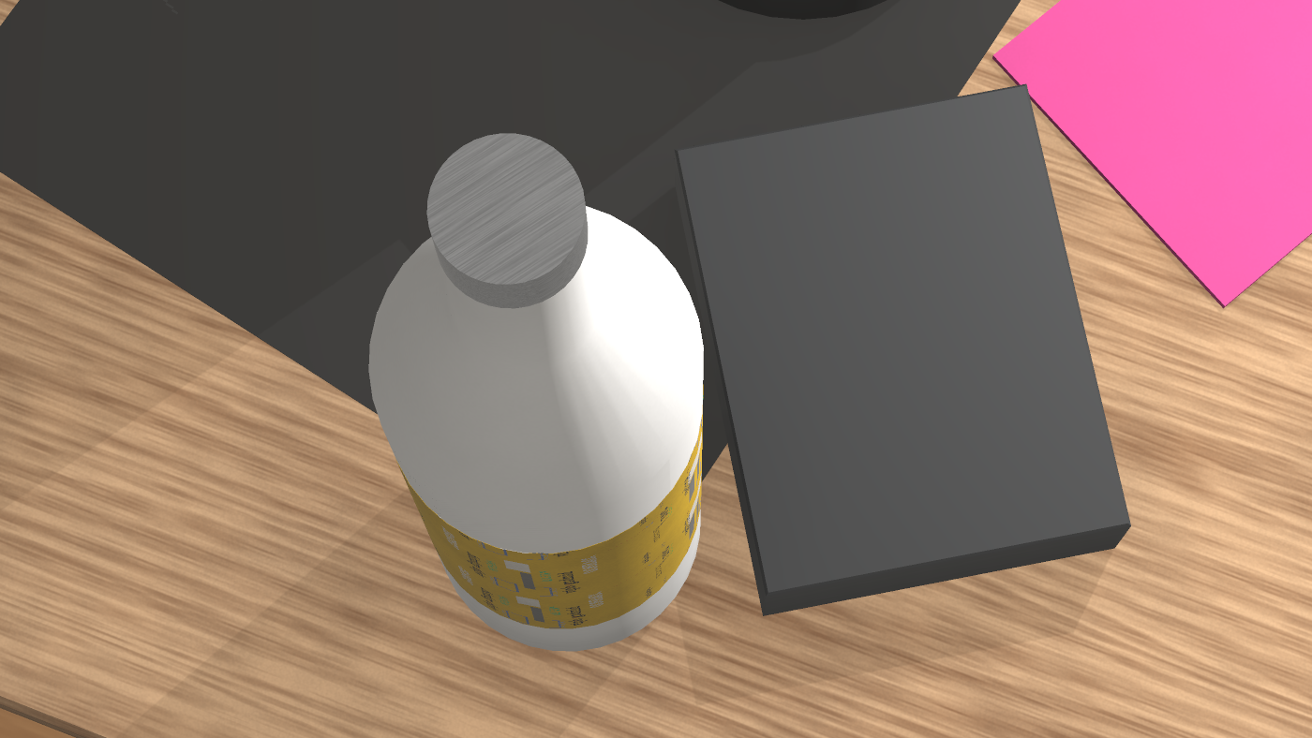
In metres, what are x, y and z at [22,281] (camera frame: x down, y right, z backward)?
(-0.026, -0.186, -0.876)

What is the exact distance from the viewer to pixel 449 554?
76.2cm

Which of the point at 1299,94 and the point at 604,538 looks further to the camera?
the point at 1299,94

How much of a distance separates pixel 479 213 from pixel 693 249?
0.289 m

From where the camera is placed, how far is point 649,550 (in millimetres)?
747

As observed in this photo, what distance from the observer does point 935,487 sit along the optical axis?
0.823m

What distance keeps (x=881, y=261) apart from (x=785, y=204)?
0.104ft

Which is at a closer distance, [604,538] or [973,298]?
[604,538]

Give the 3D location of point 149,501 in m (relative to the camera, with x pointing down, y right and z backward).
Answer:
(0.038, -0.146, -0.860)

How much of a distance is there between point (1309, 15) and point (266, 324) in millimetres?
322

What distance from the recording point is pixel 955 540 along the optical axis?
81.9 cm

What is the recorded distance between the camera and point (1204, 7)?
0.891 m

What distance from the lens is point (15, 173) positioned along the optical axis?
0.884 metres

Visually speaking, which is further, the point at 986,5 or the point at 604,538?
the point at 986,5

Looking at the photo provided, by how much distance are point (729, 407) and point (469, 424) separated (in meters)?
0.196

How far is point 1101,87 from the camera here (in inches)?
34.83

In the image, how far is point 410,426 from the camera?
0.660 metres
